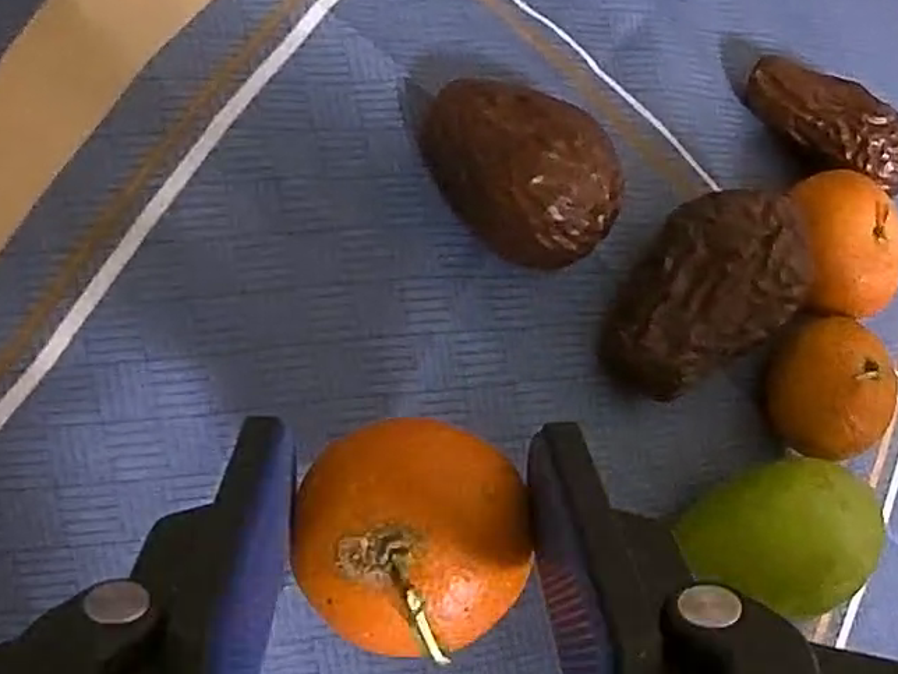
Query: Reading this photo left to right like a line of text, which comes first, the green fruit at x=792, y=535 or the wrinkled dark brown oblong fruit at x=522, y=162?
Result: the wrinkled dark brown oblong fruit
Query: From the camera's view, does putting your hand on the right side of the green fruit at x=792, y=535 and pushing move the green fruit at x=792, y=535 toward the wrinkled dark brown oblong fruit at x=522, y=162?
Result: yes
